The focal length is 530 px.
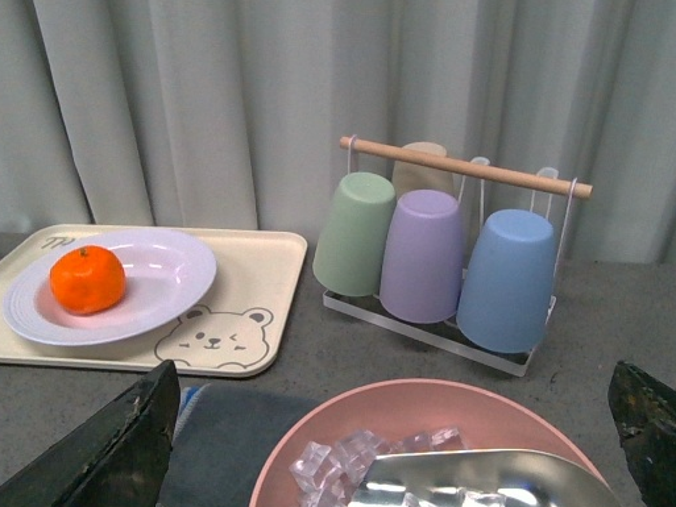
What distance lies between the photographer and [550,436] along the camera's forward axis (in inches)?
12.39

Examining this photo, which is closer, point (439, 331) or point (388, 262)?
point (388, 262)

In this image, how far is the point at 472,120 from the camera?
24.28 inches

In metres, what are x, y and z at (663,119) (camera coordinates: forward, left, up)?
(0.599, -0.376, 0.155)

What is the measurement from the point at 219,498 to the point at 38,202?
0.556 meters

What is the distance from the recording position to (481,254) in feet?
1.423

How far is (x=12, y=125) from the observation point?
66.8 centimetres

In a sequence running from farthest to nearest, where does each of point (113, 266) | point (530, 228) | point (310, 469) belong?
point (113, 266)
point (530, 228)
point (310, 469)

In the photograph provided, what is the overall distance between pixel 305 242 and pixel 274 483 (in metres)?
0.432

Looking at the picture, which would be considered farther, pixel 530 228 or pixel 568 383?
pixel 568 383

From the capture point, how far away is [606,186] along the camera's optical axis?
0.669 metres

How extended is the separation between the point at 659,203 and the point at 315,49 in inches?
18.08

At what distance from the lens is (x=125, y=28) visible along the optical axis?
0.622m

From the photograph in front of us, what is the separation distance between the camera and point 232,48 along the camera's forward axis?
59.9cm

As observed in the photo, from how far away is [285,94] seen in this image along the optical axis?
627mm

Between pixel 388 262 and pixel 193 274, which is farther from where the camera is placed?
pixel 193 274

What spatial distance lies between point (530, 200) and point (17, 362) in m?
0.534

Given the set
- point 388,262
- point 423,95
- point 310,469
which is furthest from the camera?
point 423,95

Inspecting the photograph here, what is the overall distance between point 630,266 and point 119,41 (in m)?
0.699

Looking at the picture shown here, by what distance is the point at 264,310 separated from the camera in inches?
23.32

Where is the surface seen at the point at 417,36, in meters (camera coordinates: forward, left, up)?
(0.600, -0.091, 0.249)

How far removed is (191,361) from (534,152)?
465 millimetres

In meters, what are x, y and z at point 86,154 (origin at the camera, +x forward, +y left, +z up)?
(0.675, 0.324, 0.127)
